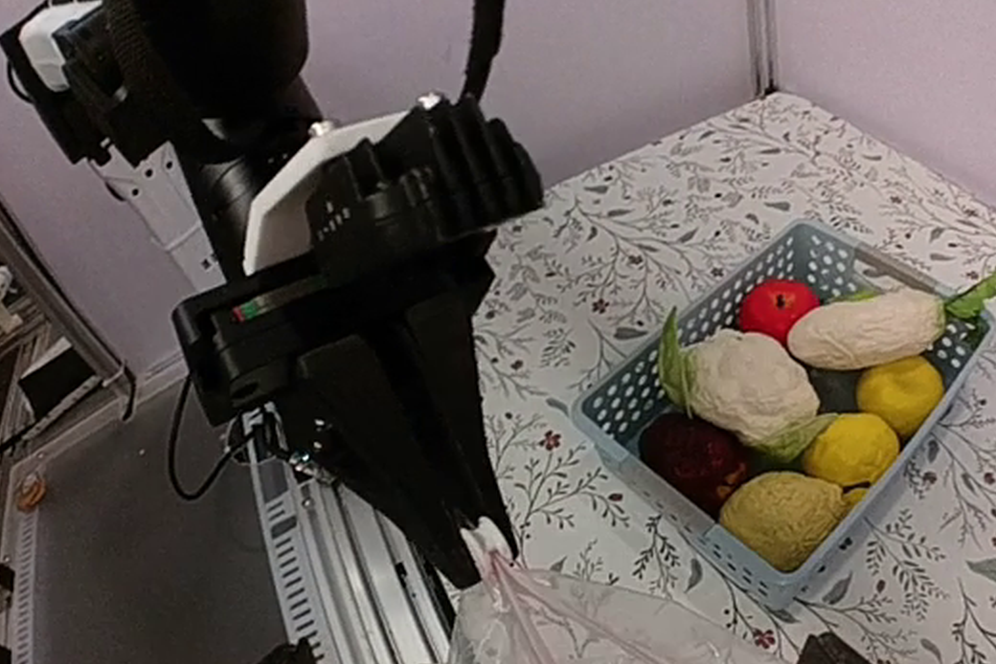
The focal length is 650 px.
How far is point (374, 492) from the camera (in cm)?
19.3
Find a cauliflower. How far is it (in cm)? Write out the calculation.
Location: (738, 377)
Edges: (663, 339), (822, 426)
Apparent span = √((822 - 663)² + (426 - 339)²) = 181 px
True span ≈ 12.9 cm
Depth = focal length × true span / apparent span = 650 × 12.9 / 181 = 46.3 cm
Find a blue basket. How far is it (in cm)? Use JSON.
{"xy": [809, 253], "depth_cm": 57.1}
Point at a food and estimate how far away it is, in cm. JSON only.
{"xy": [694, 454], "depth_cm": 44.3}
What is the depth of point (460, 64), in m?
0.724
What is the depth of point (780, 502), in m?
0.396
